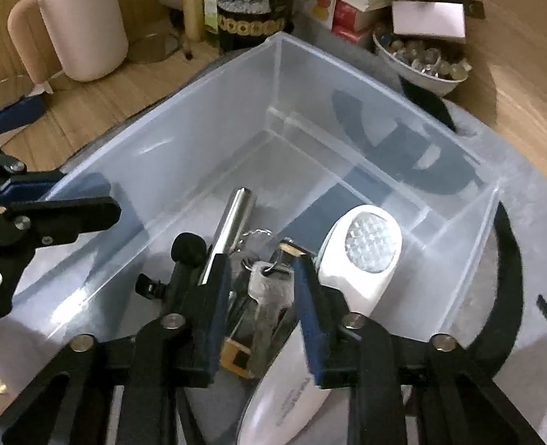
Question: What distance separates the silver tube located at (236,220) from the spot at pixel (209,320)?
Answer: 9.5 cm

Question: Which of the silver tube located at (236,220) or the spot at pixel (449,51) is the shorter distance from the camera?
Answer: The silver tube located at (236,220)

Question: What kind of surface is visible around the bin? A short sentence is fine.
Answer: The bin is on a table with a brown wood-grain surface, partly covered by something grey.

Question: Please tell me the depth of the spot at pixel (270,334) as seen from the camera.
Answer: 14.8 cm

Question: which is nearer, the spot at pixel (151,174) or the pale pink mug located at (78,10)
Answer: The spot at pixel (151,174)

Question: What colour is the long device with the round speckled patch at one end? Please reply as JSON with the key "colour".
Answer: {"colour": "white"}

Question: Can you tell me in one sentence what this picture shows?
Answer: A gripper's dark fingers reach into a pale plastic bin holding a white handheld device, a silver rod and other small items, with a mug, a can and a bowl around it.

